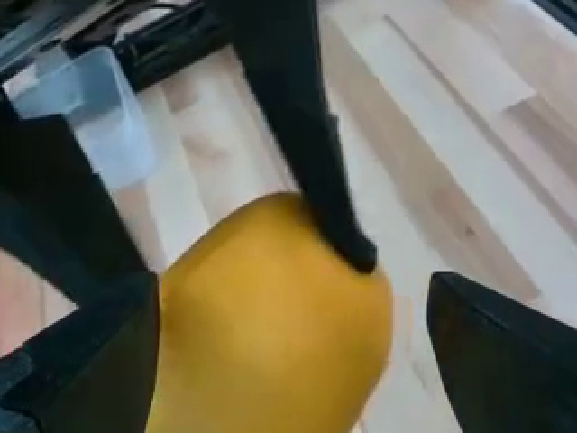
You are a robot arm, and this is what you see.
Along the gripper's own axes, the yellow lemon is offset from the fingertips by 0.3 centimetres left, 0.2 centimetres down and 0.1 centimetres back.
